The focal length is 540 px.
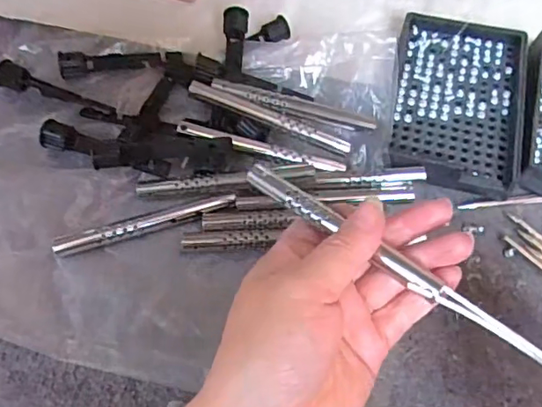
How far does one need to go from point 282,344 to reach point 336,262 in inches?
1.64

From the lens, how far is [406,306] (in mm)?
245

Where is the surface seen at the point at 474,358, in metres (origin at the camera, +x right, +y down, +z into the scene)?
(0.114, 0.087, 0.299)

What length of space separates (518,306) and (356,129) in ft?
0.476

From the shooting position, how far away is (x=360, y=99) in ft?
1.165

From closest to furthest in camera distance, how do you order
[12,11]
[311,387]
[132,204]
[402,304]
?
[311,387] → [402,304] → [132,204] → [12,11]

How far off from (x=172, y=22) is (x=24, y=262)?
0.211 metres

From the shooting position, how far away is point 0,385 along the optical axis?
28.0cm

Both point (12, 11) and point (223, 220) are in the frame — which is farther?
point (12, 11)

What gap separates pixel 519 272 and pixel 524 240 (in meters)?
0.023

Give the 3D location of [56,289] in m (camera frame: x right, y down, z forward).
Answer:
(-0.120, 0.048, 0.300)

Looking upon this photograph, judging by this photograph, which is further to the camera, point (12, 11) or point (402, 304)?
point (12, 11)

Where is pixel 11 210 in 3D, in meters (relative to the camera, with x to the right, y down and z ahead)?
(-0.148, 0.004, 0.306)

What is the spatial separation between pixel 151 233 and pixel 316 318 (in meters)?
0.150

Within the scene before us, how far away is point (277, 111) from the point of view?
0.346 m

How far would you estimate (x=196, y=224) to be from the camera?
325 millimetres

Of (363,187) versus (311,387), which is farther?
(363,187)

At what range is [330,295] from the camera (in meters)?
0.211

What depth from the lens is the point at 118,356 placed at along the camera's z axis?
0.288 meters

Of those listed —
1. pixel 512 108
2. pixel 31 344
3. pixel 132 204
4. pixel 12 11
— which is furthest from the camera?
pixel 12 11

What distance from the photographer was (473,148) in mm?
353

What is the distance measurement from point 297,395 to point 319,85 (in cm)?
22.8

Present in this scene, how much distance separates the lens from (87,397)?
278 millimetres
